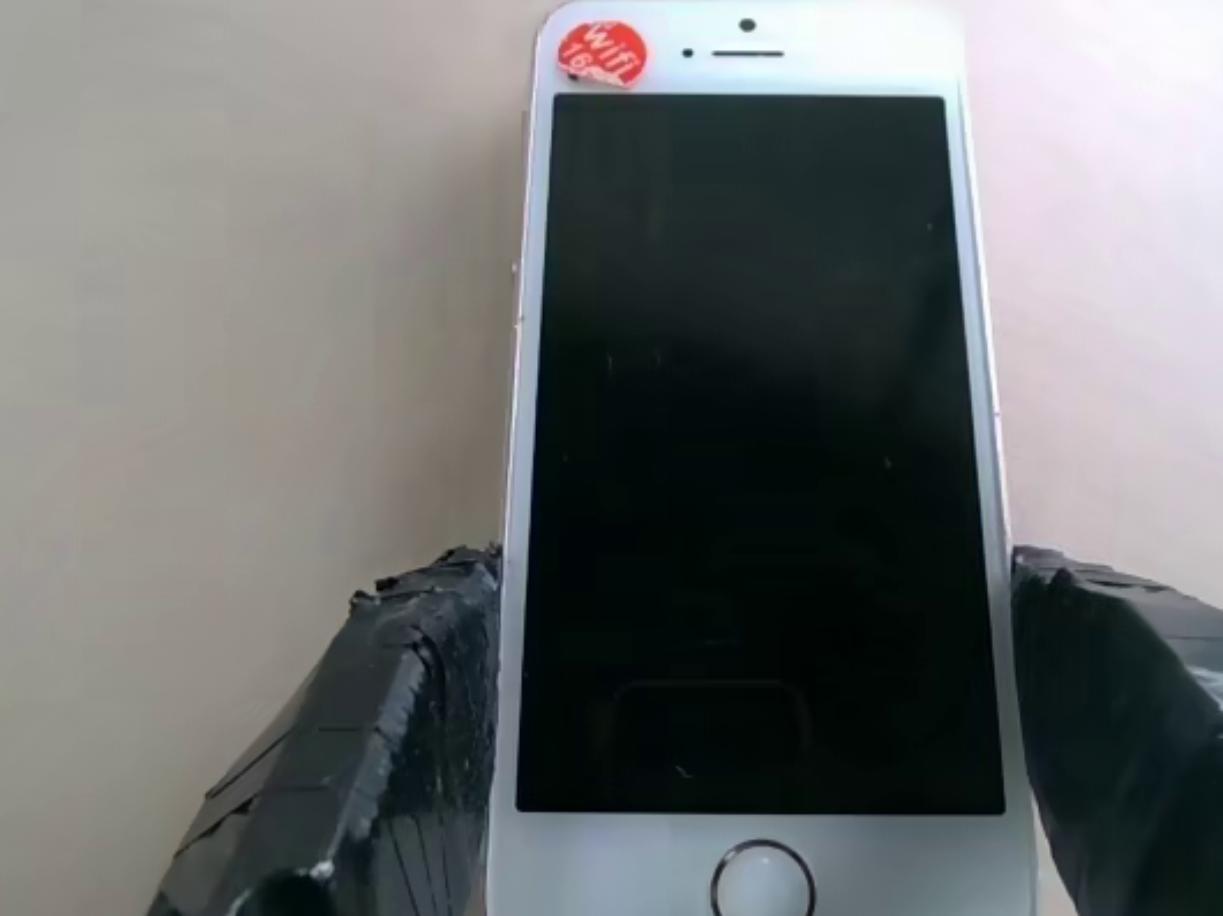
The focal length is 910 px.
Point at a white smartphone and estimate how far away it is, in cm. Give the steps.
Pixel: (764, 783)
Endpoints: (508, 489), (1000, 489)
Apparent span = 1000 - 508 = 492 px
Real span ≈ 5.3 cm
Depth = focal length · real span / apparent span = 910 · 5.3 / 492 = 9.8 cm
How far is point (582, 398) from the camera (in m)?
0.100
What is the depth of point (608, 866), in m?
0.088
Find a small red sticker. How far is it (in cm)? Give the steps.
Pixel: (605, 54)
Endpoints: (563, 41), (644, 61)
Apparent span = √((644 - 563)² + (61 - 41)²) = 83 px
Real span ≈ 1.1 cm
Depth = focal length · real span / apparent span = 910 · 1.1 / 83 = 12.1 cm
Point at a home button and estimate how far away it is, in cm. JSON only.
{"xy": [764, 896], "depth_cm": 8.7}
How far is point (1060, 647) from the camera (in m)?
0.085
